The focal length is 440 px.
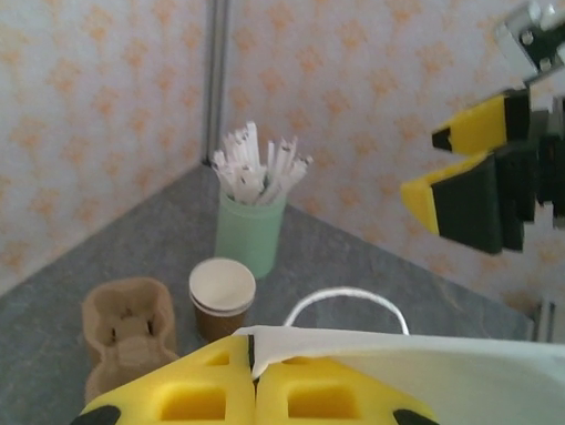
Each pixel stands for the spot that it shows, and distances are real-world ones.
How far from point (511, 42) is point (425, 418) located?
0.257 m

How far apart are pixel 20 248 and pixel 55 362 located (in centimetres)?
20.5

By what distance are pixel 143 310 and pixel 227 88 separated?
0.537 m

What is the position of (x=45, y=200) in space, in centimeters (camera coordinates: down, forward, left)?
(-1.9, 66.9, 37.9)

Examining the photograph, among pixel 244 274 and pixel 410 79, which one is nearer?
pixel 244 274

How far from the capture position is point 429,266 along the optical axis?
89.3cm

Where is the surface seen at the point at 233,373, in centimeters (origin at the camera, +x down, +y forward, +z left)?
(2.7, 7.4, 0.8)

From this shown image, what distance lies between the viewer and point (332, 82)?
2.630 feet

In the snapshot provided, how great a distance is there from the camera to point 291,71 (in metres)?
0.833

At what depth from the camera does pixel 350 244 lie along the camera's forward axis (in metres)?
0.847

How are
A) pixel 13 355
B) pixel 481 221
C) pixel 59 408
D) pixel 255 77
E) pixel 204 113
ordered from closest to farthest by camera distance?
pixel 481 221, pixel 59 408, pixel 13 355, pixel 255 77, pixel 204 113

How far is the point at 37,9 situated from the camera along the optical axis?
0.528 m

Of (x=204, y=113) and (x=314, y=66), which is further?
(x=204, y=113)

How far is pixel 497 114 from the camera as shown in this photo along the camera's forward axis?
34.2 centimetres

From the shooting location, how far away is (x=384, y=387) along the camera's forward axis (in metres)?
0.071

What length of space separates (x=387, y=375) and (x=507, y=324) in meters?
0.772

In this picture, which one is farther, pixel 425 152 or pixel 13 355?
pixel 425 152

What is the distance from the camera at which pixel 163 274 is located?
716mm

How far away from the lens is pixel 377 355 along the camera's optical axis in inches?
3.09

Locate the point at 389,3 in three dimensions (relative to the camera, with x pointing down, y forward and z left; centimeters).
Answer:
(-33.0, 68.9, -16.9)

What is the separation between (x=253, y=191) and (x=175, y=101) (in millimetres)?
355

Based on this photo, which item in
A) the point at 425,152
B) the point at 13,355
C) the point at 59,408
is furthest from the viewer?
the point at 425,152

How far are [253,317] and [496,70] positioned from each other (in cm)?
52.3
